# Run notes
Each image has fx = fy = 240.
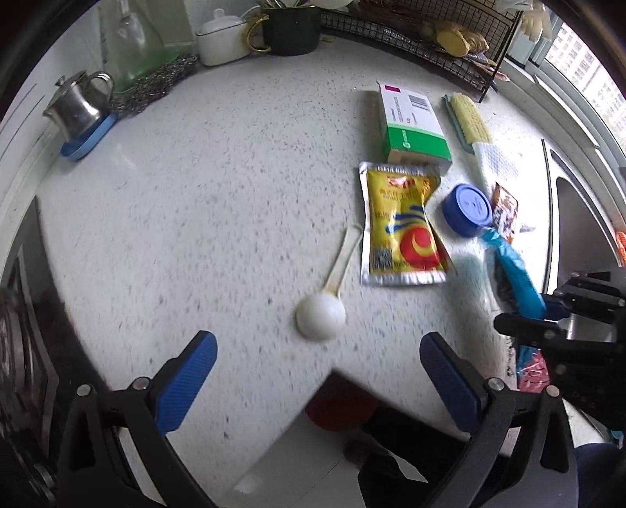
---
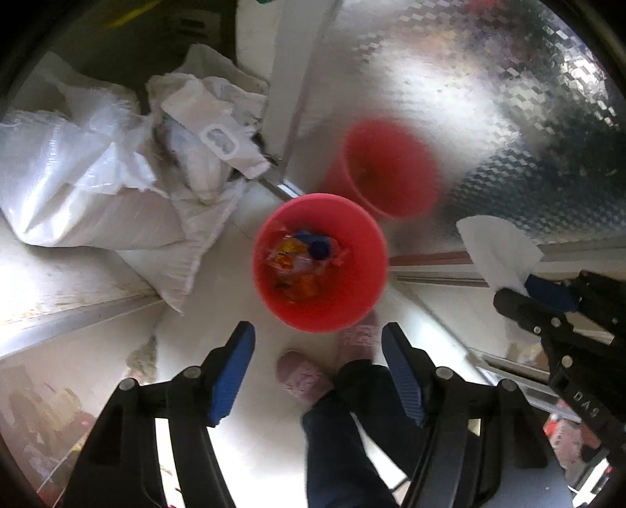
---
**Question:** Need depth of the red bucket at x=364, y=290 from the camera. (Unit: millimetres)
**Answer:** 423

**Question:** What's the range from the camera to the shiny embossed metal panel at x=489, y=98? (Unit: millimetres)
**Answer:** 104

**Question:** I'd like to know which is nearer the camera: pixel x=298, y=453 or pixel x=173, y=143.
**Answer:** pixel x=173, y=143

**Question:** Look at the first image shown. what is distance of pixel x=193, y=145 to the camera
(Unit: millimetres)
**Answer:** 190

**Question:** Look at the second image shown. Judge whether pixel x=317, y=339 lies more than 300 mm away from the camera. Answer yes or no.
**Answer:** Yes

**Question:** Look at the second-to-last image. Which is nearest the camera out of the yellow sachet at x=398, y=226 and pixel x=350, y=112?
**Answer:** yellow sachet at x=398, y=226

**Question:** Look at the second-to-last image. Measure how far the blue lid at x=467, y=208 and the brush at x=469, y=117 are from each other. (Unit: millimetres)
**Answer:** 134

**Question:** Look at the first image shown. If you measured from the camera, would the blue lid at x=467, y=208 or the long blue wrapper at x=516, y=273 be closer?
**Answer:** long blue wrapper

